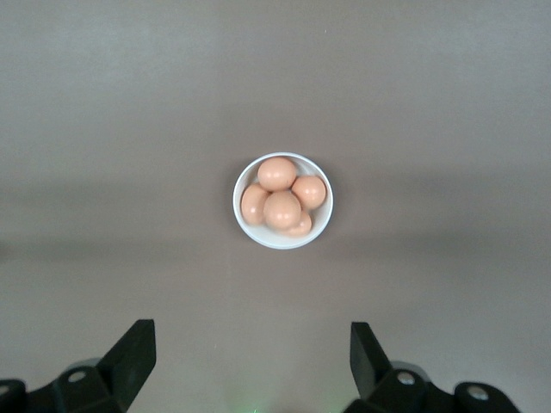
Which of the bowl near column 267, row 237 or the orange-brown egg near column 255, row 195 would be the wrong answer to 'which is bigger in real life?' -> the orange-brown egg
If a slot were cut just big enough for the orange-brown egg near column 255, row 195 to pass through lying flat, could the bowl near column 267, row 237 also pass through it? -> no
